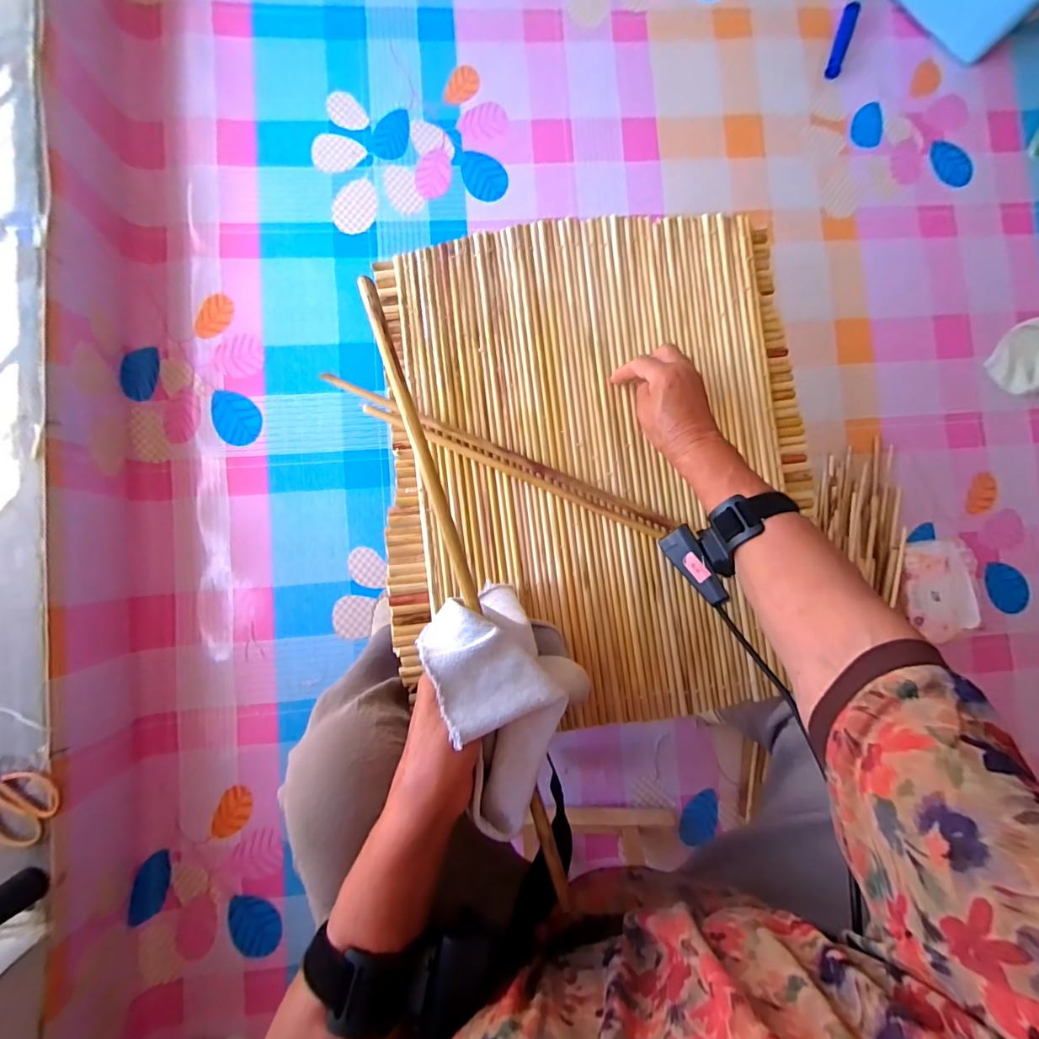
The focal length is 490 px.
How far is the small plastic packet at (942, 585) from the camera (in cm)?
74.1
